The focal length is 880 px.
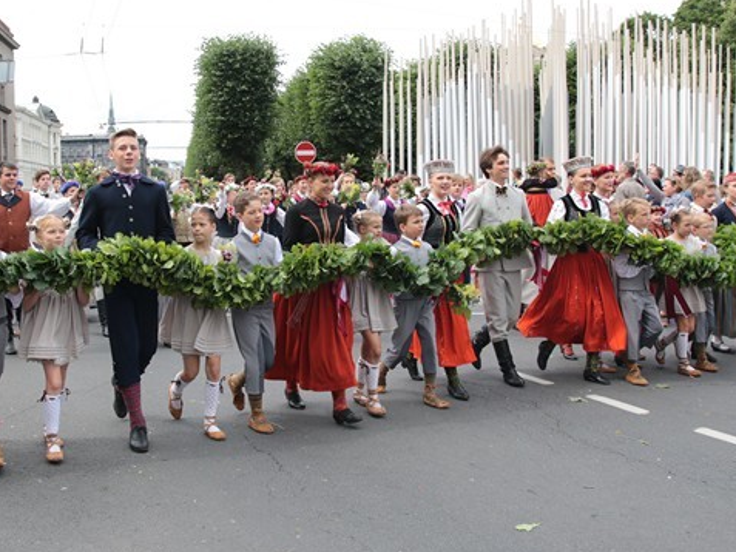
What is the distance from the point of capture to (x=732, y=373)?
9.52m

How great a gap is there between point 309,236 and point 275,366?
1148mm

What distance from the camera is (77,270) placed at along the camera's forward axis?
6214 millimetres

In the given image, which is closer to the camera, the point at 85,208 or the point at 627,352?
the point at 85,208

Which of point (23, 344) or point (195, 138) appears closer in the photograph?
point (23, 344)

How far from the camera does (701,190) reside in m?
10.2

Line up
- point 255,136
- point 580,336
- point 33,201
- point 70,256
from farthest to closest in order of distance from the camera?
point 255,136 > point 33,201 > point 580,336 > point 70,256

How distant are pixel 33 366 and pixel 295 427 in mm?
3931

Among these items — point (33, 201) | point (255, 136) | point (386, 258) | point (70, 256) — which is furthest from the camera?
point (255, 136)

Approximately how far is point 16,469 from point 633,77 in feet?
68.4

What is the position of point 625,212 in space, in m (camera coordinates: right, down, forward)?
(2.63, -0.66, 9.24)

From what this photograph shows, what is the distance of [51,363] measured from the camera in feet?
20.4

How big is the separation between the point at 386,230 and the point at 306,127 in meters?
45.4

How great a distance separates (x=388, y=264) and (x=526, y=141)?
17.2 m

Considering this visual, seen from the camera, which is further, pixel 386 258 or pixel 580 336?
pixel 580 336

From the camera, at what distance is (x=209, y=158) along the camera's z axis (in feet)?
186

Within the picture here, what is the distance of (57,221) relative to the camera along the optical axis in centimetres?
638

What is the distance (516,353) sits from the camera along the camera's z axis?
34.6 ft

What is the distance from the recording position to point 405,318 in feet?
25.9

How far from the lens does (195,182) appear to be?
21.7 meters

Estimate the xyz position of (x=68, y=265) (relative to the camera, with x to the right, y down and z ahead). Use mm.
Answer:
(-2149, -70, 6177)

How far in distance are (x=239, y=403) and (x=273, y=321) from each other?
0.82 m

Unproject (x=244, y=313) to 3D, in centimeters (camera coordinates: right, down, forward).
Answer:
(-99, 30, 701)
